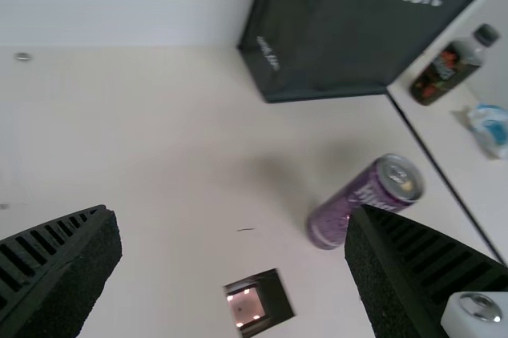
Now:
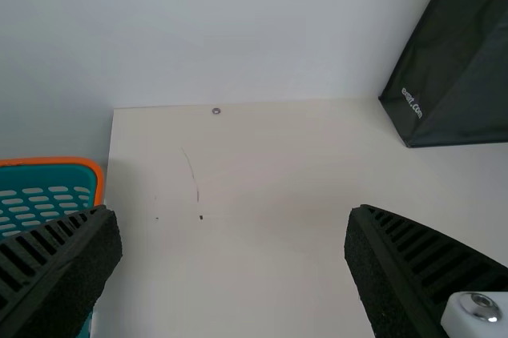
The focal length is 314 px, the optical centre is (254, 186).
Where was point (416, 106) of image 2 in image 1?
[272, 57]
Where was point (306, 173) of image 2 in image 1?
[151, 137]
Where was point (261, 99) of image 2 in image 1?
[91, 43]
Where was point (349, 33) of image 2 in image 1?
out of view
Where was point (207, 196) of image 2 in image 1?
[12, 176]
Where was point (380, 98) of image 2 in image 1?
[239, 46]
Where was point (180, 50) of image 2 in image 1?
out of view
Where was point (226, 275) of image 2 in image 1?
hidden
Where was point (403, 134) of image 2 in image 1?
[261, 88]
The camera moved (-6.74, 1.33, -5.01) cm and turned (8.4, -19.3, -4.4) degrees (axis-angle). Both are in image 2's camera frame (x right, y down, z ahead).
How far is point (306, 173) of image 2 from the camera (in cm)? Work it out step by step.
Match in image 1: (151, 137)
Lens distortion: small
Without the rotation = (151, 137) rotated by (-8.4, 19.3, 4.4) degrees = (263, 182)
Parallax in x = 263 - 306 = -43 px
Pixels from centre = 263 - 254 = 9 px
Depth = (focal length * move right - pixels from centre * move ahead) / parallax = (314 * (-6.74) - 9 * (-5.01)) / (-43) = (-2116.36 - (-45.09)) / (-43) = -2071.27 / (-43) = 48.2 cm
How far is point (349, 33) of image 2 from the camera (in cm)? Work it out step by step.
Match in image 1: out of view, so can't triangulate
Depth: about 48.1 cm
